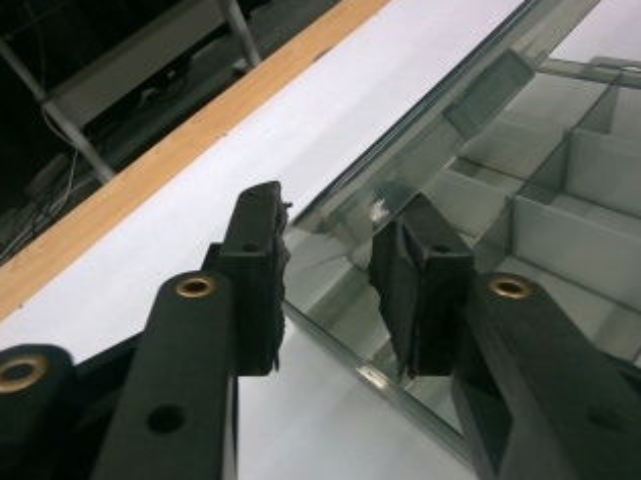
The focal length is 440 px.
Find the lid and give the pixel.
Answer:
[436, 106]

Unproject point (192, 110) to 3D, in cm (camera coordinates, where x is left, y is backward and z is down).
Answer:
(53.8, -181.1, -54.1)

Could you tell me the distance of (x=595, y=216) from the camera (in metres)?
0.22

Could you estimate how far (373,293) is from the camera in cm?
22.7

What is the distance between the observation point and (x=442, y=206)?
230mm

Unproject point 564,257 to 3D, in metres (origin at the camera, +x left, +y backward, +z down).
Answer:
(-0.105, -0.195, 0.007)

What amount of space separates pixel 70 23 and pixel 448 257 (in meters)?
1.89

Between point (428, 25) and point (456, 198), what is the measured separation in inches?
9.58

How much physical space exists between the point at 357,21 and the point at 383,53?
0.12m

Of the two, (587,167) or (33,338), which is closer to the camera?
(587,167)

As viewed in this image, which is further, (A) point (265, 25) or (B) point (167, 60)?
(A) point (265, 25)

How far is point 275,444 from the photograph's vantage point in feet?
0.63

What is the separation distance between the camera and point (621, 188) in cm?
20.8

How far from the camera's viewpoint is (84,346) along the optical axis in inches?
10.23

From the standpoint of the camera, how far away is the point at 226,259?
80mm

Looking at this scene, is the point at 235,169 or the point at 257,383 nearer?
the point at 257,383

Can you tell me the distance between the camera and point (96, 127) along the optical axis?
185.3 centimetres

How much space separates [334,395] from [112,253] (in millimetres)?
199
